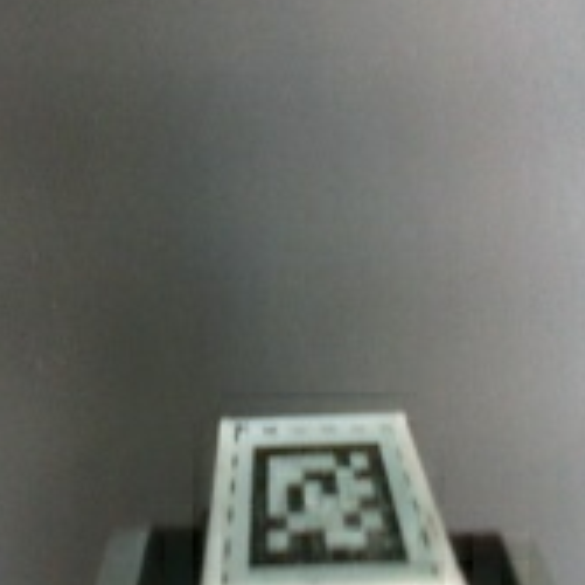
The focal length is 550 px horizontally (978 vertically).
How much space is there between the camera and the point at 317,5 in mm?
139

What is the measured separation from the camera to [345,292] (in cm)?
15.0

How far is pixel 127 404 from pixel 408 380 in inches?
3.04

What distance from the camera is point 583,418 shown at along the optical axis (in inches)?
6.36

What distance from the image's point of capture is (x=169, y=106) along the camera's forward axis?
0.459 feet

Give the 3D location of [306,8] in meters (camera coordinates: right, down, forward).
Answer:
(0.004, -0.040, 0.139)

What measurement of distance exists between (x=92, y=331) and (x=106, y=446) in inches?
0.74

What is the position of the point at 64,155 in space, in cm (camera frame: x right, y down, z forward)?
(-5.8, -2.0, 13.9)

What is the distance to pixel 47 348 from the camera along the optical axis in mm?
146

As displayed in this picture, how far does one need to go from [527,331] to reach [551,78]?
0.128ft

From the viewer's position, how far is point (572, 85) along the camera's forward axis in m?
0.15

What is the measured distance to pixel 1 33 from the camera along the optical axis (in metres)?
0.13

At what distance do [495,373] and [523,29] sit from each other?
53 mm

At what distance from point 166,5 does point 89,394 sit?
0.202 feet

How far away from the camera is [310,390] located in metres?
0.15

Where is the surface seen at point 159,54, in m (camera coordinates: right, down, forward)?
(-0.033, -0.034, 0.138)

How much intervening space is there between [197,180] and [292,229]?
26 millimetres

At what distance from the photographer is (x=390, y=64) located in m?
0.14
